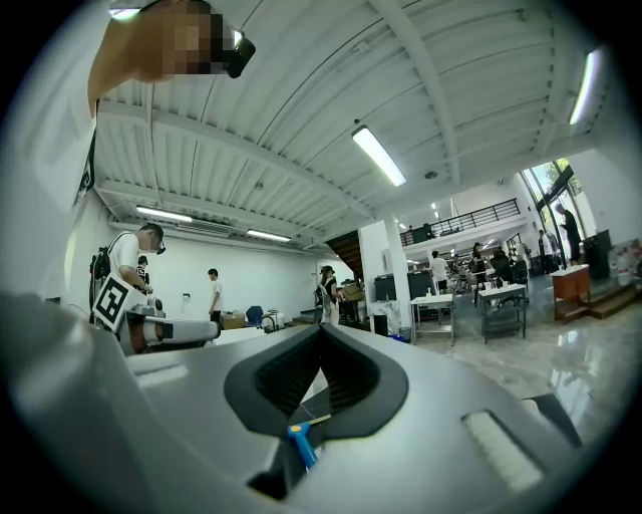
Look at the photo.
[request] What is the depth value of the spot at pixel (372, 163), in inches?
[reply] 81.9 in
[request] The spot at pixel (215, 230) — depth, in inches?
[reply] 131.6 in
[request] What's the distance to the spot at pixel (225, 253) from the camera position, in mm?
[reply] 4127 mm
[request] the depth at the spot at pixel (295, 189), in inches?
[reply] 104.0 in
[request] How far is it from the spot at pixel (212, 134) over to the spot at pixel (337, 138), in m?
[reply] 1.482 m
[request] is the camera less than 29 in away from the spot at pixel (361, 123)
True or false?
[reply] false
